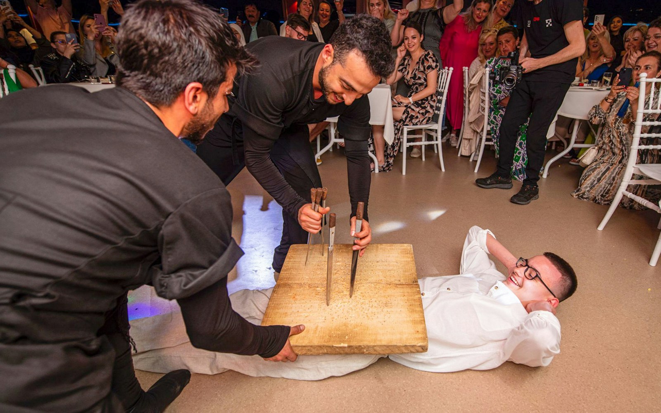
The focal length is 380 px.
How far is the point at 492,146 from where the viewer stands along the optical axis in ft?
13.9

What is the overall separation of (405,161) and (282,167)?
202cm

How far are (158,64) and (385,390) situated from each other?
1.15m

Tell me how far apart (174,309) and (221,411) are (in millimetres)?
611

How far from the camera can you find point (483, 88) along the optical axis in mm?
3289

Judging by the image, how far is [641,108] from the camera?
6.68ft

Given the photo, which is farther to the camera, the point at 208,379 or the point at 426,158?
the point at 426,158

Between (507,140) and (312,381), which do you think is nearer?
(312,381)

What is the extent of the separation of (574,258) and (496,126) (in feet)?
5.62

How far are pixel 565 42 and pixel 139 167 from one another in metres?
2.78

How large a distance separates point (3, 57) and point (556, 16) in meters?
4.92

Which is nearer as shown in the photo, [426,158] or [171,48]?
[171,48]

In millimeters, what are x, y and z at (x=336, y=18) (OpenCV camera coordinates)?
(80, -2358, 4762)

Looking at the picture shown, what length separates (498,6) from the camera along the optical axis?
3588 mm

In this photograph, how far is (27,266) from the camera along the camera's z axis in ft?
1.88

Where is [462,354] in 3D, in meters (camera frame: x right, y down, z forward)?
(0.45, 0.51, 1.30)

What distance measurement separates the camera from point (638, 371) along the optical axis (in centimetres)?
133

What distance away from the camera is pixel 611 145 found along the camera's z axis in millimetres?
2680

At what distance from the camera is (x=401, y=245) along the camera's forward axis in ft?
5.19

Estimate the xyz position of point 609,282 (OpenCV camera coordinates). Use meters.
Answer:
(1.33, 0.36, 1.82)

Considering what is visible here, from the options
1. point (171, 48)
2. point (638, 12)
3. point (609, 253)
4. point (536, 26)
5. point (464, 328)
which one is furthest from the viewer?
point (638, 12)

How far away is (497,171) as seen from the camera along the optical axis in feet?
10.2

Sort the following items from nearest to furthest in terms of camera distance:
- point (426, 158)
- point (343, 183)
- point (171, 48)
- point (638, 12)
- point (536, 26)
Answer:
point (171, 48) < point (536, 26) < point (343, 183) < point (426, 158) < point (638, 12)
